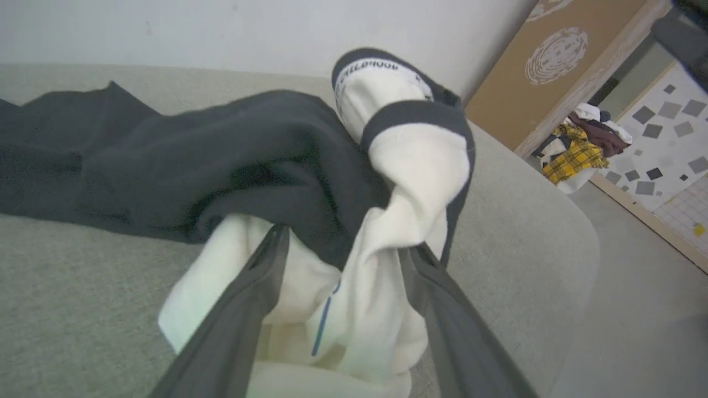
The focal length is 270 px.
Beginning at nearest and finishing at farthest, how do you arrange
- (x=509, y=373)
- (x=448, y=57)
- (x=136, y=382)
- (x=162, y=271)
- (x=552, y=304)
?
(x=509, y=373)
(x=136, y=382)
(x=162, y=271)
(x=552, y=304)
(x=448, y=57)

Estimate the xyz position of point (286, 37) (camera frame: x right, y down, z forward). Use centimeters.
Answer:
(-12.2, -29.8, 51.7)

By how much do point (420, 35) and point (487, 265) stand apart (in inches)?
26.05

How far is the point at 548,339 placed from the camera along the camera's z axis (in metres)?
0.223

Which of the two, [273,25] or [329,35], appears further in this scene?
[329,35]

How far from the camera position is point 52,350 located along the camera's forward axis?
0.343 feet

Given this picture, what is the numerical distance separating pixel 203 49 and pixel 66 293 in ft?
1.494

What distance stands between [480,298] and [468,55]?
0.896 meters

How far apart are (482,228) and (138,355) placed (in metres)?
0.302

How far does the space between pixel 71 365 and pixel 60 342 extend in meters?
0.011

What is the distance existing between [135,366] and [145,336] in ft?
0.041

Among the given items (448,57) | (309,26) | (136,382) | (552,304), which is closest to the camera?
(136,382)

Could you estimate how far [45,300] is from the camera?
0.376 feet

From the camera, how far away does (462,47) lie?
2.762 feet

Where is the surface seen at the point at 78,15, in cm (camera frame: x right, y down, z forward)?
(-35.7, -23.5, 33.3)

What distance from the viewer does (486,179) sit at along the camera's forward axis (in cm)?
39.0

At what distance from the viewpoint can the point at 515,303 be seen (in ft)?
0.776

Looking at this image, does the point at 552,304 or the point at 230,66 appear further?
the point at 230,66

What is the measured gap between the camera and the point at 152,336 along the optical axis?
0.400ft

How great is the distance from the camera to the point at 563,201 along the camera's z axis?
42.8cm

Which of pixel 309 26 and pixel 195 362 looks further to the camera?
pixel 309 26

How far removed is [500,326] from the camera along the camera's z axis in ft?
0.697

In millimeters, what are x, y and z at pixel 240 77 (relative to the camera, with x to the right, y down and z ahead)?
(-149, -157, 367)
